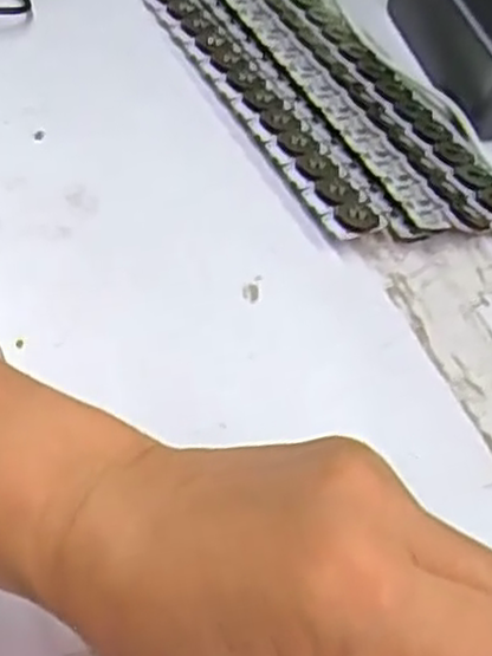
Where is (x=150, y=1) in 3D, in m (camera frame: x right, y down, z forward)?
(-0.058, -0.195, 0.518)

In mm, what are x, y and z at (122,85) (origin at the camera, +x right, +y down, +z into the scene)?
(-67, -130, 463)

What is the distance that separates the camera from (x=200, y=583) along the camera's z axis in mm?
188

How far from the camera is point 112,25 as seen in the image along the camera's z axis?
19.68 inches

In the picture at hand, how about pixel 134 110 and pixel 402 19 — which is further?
pixel 402 19

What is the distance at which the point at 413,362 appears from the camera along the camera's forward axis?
15.47 inches

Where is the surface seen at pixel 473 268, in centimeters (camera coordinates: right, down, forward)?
(10.8, -2.8, 43.3)

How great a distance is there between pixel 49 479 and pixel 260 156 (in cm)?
27.6

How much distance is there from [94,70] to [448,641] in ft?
1.25

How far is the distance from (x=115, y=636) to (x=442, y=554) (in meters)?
0.07

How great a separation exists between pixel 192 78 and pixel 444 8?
0.611 feet

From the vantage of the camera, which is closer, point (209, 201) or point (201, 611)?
point (201, 611)

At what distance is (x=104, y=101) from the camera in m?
0.45

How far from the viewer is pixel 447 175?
1.523 feet

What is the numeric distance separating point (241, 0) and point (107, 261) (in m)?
0.21

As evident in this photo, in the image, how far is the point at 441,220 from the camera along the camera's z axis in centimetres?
43.7

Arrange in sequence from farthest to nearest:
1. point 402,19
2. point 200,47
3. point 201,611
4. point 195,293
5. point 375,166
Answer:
point 402,19
point 200,47
point 375,166
point 195,293
point 201,611

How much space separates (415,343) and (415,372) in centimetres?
1.6

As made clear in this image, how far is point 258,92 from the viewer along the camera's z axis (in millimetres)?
473

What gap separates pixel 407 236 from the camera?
0.43 m

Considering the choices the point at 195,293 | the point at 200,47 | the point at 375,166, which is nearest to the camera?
the point at 195,293

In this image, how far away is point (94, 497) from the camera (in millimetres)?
209
